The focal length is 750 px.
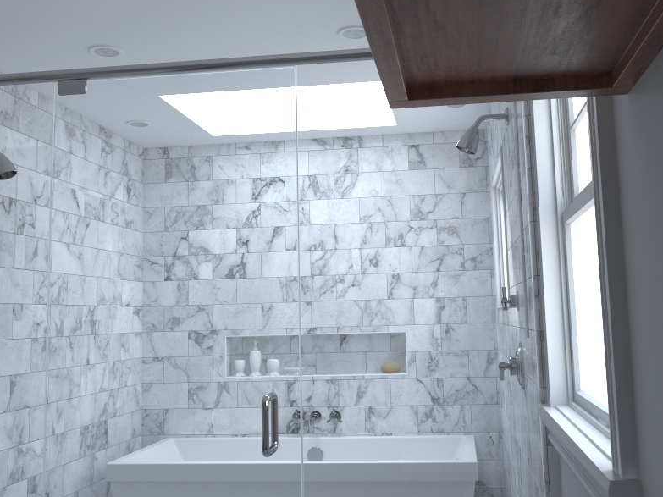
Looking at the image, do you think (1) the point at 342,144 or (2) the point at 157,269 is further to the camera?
(1) the point at 342,144

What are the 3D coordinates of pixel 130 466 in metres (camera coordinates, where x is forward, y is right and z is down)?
(5.36, -1.39, 1.52)

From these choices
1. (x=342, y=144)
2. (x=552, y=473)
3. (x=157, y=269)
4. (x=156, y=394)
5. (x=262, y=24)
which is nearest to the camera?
(x=552, y=473)

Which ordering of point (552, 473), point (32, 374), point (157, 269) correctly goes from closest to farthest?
point (552, 473) → point (32, 374) → point (157, 269)

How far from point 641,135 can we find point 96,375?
5543 millimetres

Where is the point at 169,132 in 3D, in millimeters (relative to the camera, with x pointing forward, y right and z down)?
(7328, -1568, -1128)

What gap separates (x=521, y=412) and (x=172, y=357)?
299 centimetres

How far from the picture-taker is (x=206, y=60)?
8.05 feet

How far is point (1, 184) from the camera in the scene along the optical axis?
20.3 ft

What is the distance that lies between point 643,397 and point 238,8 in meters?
2.18

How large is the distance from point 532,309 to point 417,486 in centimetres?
148

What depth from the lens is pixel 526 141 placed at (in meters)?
2.24

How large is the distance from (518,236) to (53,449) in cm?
365

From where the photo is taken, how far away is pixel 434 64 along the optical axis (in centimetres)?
101

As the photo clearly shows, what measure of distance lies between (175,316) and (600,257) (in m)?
5.74

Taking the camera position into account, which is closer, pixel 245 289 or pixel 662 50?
pixel 662 50

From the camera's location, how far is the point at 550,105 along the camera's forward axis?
2.12 metres

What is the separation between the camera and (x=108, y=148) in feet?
23.6

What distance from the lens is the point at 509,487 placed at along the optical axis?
5660 millimetres

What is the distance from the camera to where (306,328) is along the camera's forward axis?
6.50 metres

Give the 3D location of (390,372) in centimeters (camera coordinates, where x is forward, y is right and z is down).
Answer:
(634, 50, 105)

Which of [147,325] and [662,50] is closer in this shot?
[662,50]

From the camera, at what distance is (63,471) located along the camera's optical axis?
540 centimetres
